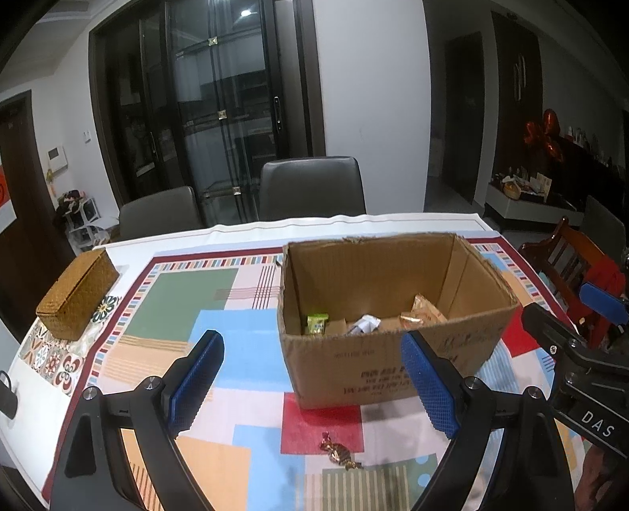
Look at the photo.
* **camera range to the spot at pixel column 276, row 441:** 9 inches
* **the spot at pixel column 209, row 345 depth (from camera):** 4 inches
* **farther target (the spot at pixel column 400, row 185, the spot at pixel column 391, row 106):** the spot at pixel column 400, row 185
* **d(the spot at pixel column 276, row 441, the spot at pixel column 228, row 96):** 61 inches
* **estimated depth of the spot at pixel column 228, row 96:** 46 inches
